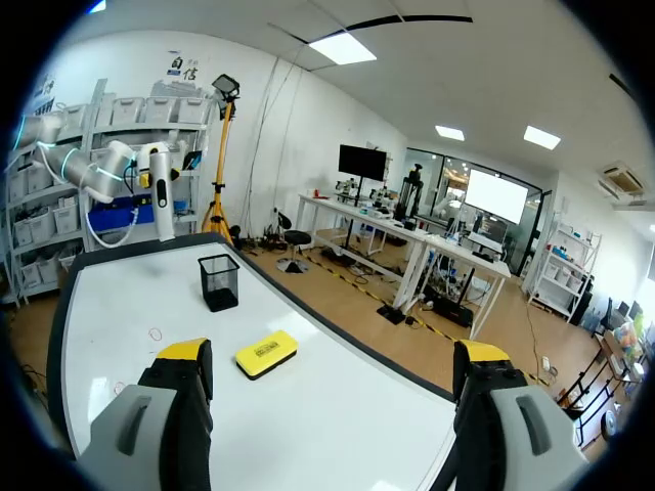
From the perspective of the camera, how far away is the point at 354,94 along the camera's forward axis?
309.4 cm

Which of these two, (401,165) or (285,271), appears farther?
(401,165)

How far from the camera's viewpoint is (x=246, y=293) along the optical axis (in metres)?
0.499

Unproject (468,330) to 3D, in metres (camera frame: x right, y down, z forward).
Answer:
(1.355, 0.807, 1.747)

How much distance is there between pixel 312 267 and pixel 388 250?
169.1cm

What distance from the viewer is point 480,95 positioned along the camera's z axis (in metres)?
1.753

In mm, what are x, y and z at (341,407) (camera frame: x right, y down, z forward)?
(13, 240, 266)

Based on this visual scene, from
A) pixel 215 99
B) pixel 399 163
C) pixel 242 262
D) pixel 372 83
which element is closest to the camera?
pixel 242 262

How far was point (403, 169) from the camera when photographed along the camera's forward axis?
554.7 cm

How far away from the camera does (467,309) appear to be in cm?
201.8

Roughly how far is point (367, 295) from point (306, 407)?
1.932m

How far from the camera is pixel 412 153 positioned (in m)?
5.243

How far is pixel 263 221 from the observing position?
289.1cm

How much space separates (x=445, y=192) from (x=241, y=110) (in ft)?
16.494

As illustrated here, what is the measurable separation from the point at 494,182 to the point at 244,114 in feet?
9.164

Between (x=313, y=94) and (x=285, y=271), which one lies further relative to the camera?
(x=313, y=94)

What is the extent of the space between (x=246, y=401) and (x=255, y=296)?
0.286 m

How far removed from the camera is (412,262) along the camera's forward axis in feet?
5.767

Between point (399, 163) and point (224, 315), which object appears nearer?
point (224, 315)

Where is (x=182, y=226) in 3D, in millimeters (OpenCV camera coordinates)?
(-1637, -260, 1930)

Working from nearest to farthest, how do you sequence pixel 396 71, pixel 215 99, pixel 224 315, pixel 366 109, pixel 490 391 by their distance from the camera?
1. pixel 490 391
2. pixel 224 315
3. pixel 215 99
4. pixel 396 71
5. pixel 366 109

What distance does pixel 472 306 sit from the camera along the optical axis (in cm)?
221.2

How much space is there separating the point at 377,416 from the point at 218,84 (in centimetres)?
201.3
